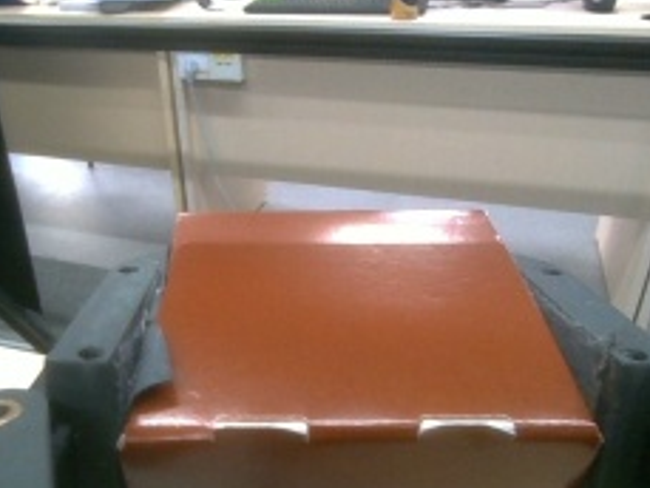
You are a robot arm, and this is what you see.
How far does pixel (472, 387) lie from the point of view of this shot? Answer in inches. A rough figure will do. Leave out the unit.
3
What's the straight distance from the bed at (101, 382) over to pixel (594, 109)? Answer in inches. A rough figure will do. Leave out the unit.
Can't see any bed.
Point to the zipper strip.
Zipper strip not found.
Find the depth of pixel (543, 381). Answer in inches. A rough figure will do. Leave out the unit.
3
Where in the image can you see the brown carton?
(356, 339)
